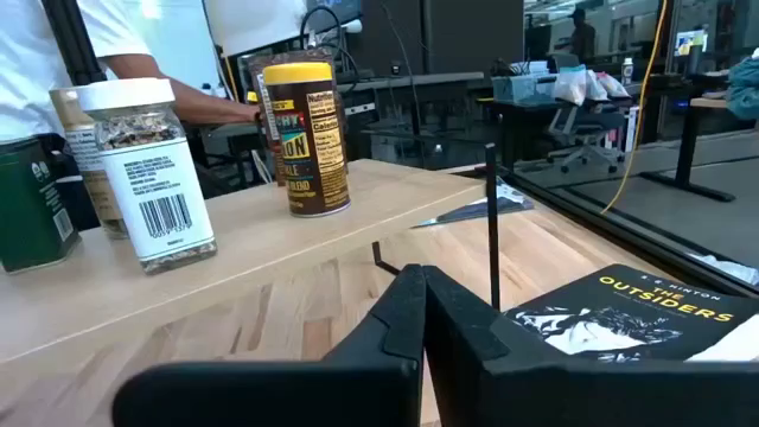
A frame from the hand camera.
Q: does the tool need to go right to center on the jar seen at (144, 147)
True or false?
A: false
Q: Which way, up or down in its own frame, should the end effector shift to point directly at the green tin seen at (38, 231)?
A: down
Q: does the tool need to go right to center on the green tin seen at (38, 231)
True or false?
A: false
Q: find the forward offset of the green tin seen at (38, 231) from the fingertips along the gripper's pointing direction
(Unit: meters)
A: ~0.158 m
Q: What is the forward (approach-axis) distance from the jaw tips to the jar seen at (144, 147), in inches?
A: ~4.7 in
